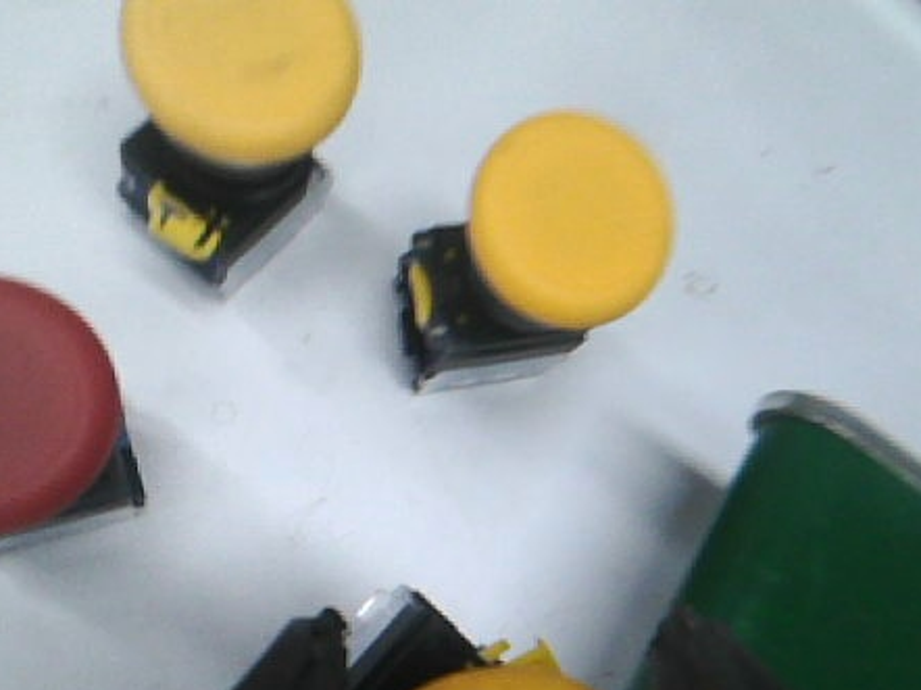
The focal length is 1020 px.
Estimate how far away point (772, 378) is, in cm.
27.8
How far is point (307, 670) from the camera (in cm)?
10.7
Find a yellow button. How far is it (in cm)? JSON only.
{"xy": [246, 82], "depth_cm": 16.8}
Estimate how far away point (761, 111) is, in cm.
28.7
